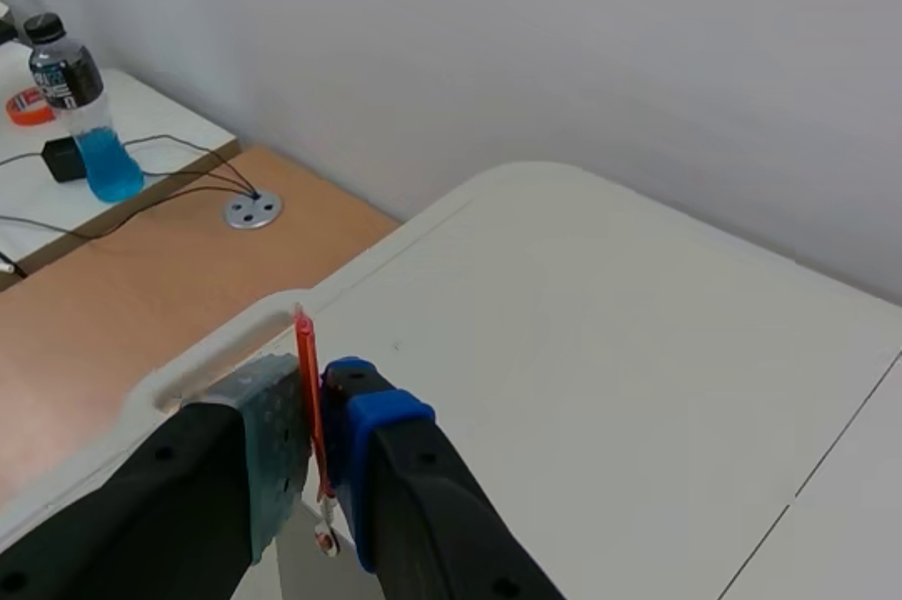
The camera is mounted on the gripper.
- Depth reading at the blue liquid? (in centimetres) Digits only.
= 84.6
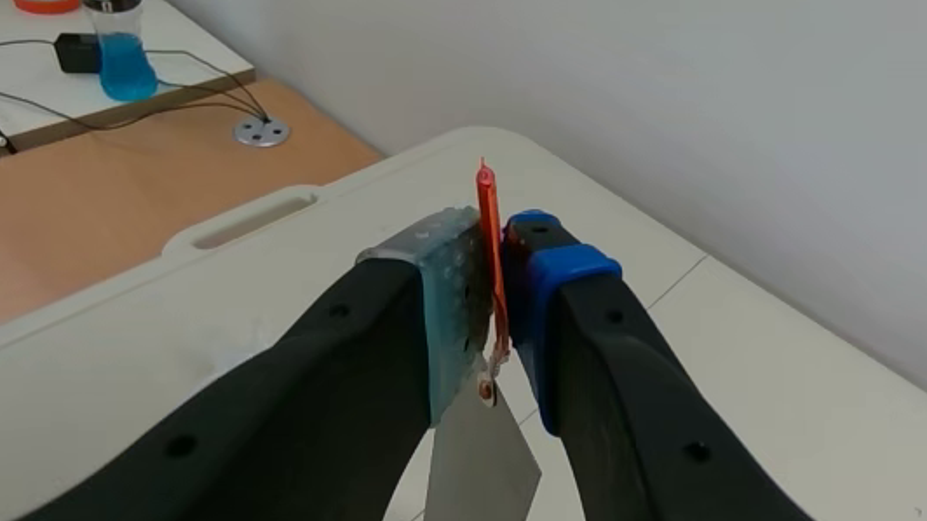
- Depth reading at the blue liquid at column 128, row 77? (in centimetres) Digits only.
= 94.5
